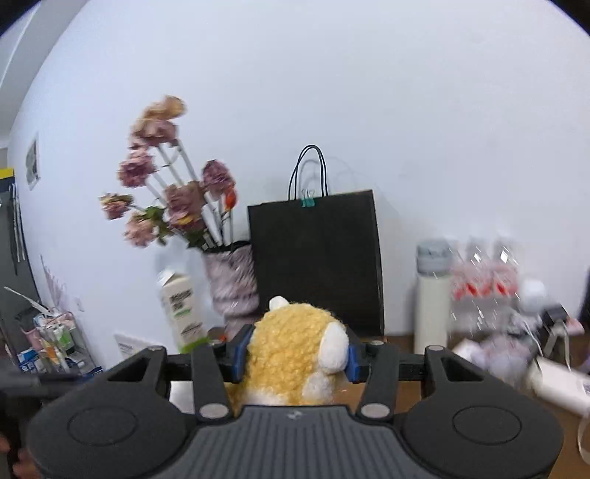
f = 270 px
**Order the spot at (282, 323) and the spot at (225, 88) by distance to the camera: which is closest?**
It looks like the spot at (282, 323) is nearer.

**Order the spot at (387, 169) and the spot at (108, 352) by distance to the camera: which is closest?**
It looks like the spot at (387, 169) is nearer.

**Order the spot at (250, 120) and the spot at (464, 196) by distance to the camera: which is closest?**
It looks like the spot at (464, 196) is nearer.

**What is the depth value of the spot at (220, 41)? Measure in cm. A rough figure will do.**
52 centimeters or so.

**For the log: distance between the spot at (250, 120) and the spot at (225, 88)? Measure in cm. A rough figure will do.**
Best guess: 12 centimeters.

